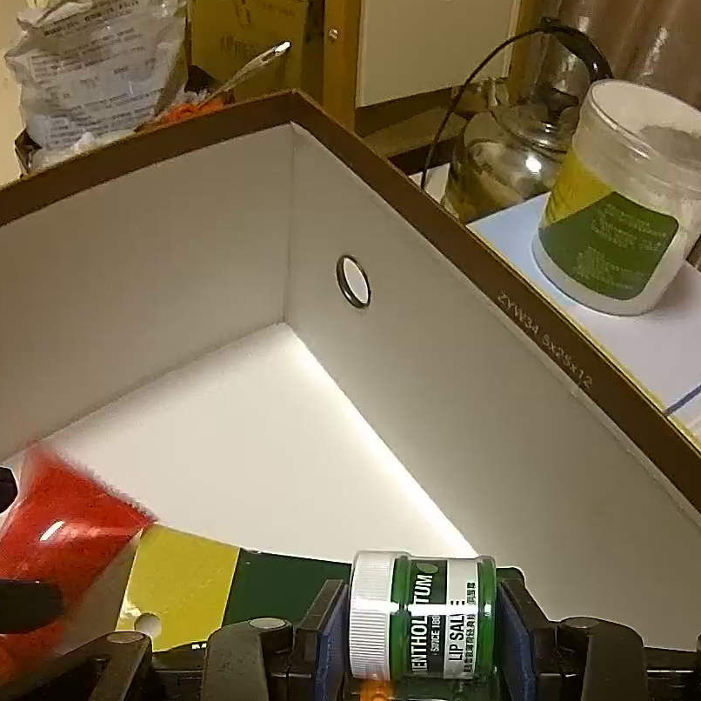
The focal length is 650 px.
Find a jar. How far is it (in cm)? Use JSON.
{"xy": [417, 612], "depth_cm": 12.7}
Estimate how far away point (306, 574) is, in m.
0.159
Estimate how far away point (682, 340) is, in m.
0.333
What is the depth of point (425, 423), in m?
0.225
